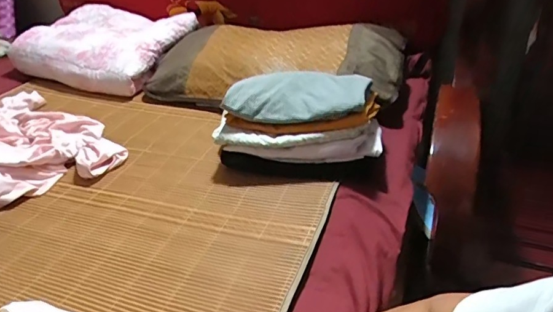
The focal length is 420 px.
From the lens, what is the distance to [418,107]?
0.979 m

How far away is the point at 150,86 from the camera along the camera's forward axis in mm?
1123

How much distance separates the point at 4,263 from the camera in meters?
0.642

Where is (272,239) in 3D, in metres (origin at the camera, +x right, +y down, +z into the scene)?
(-0.006, 0.127, 0.636)

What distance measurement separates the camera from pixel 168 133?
3.225ft

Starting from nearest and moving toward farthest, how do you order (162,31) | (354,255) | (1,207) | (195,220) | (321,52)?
(354,255), (195,220), (1,207), (321,52), (162,31)

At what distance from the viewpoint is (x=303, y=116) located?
75.0 cm

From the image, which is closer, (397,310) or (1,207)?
(397,310)

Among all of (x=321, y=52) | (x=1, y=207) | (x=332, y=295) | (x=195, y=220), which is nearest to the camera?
(x=332, y=295)

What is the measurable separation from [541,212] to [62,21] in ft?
4.741

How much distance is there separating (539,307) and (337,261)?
0.325 m

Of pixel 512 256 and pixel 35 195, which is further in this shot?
pixel 35 195

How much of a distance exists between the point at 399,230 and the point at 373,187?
99mm

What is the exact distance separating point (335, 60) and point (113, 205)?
59.5cm

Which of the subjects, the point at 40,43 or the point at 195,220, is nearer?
the point at 195,220

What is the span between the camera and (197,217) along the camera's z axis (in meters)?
0.703

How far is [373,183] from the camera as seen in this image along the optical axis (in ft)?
2.348

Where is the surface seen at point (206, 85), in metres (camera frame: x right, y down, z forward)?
(-0.178, -0.179, 1.058)

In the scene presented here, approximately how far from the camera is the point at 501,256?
27.90 inches

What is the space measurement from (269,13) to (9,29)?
1.001 meters

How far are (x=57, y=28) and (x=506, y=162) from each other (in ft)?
4.360

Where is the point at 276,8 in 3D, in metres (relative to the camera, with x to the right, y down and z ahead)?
(-0.001, -0.454, 1.286)

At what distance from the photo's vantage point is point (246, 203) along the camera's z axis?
0.712 metres
